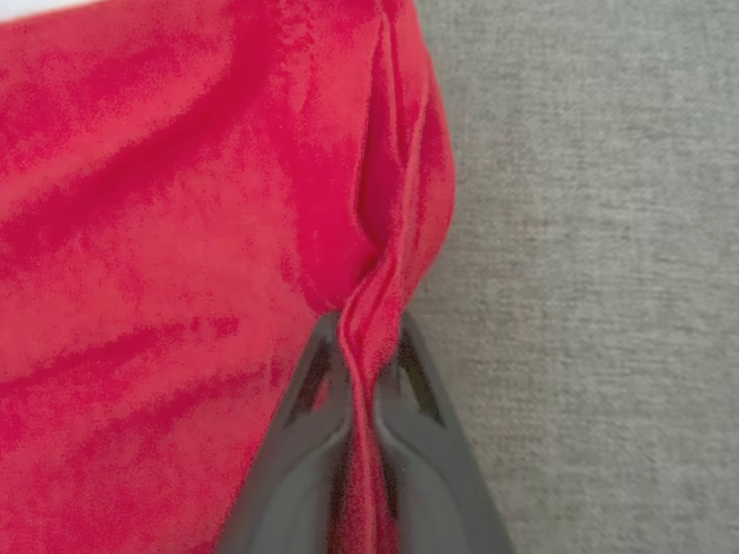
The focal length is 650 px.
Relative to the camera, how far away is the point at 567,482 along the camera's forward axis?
9.3 cm

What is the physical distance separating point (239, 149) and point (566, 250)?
0.060 m

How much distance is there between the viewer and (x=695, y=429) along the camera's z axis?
0.094 m

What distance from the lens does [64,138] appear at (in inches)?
4.78

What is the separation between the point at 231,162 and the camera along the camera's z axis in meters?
0.118

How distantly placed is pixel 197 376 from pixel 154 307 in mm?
15

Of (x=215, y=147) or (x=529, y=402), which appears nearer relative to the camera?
(x=529, y=402)

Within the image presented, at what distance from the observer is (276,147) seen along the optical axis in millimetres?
117

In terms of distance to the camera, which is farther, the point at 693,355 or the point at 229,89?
the point at 229,89

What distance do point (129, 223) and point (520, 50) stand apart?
0.253 feet

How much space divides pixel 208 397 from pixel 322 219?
0.115 feet

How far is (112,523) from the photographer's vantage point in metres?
0.098

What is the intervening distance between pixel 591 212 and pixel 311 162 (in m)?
0.048

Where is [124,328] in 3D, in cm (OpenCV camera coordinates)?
(-4.1, 0.9, 10.9)

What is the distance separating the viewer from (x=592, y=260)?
10.4cm

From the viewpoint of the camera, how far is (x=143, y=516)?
0.097 m

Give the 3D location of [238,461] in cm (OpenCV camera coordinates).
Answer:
(-2.0, 2.9, 9.9)

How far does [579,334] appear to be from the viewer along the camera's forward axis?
10.0 centimetres

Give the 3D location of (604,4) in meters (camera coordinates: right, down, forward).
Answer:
(0.044, -0.051, 0.121)

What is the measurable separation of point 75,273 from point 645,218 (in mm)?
97

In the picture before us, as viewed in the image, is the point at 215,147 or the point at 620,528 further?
the point at 215,147
